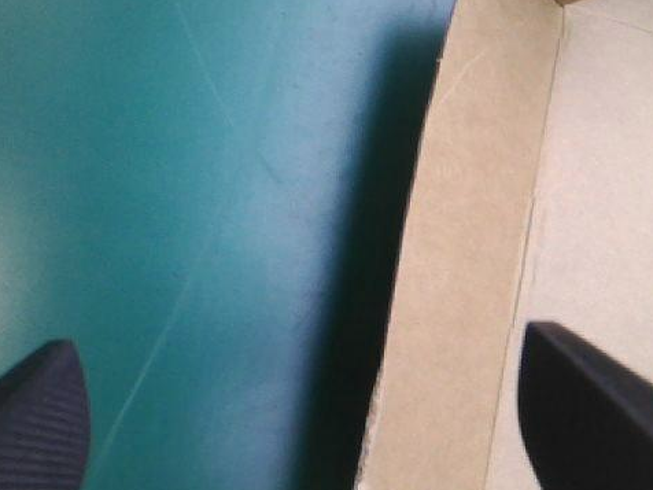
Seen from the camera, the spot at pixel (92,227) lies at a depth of 294 mm.
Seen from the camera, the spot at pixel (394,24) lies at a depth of 329 mm.
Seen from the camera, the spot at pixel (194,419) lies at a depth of 303 mm.
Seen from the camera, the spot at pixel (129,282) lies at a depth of 297 mm.
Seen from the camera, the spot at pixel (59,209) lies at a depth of 293 mm.
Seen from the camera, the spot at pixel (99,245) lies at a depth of 294 mm.
